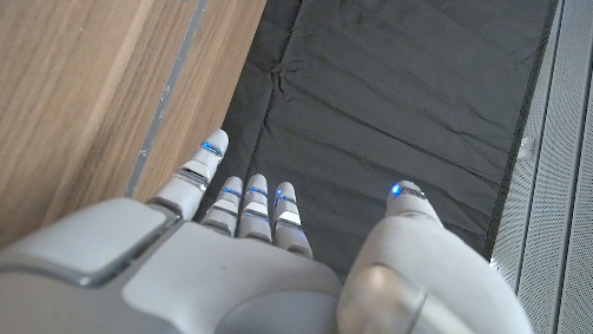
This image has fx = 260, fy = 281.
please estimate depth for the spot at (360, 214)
about 69.5 cm

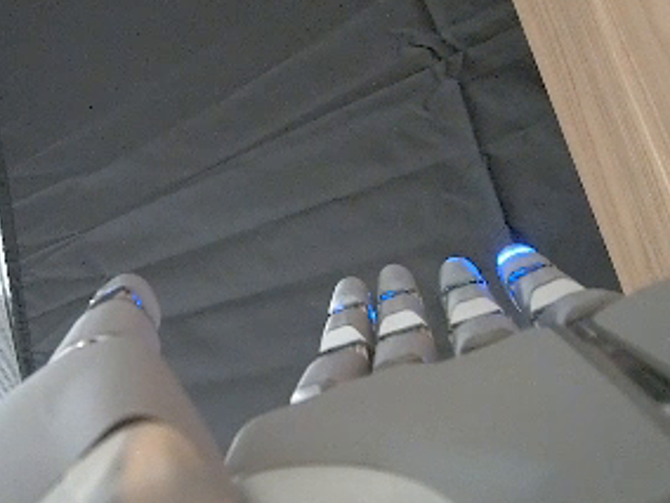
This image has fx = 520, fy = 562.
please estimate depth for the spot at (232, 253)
about 74.2 cm

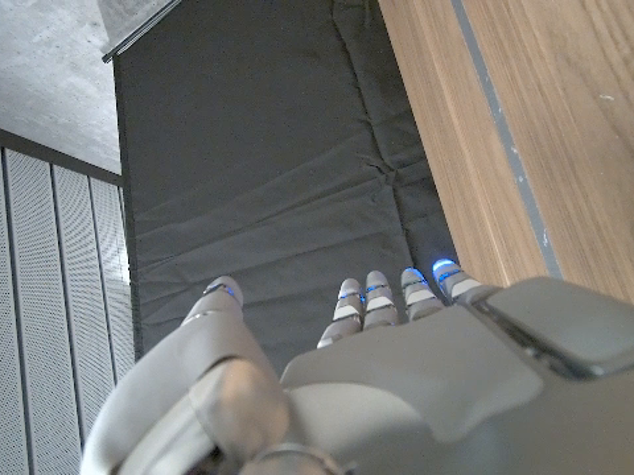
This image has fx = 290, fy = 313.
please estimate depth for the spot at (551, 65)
about 19.8 cm

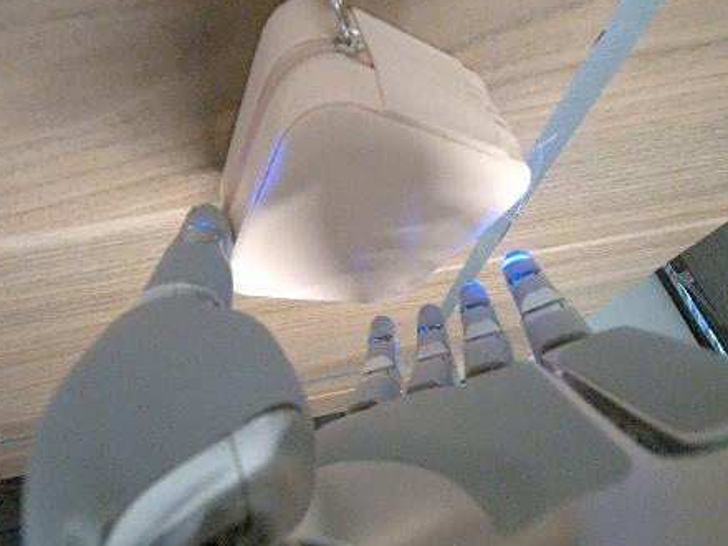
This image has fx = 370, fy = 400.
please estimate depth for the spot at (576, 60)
about 16.6 cm

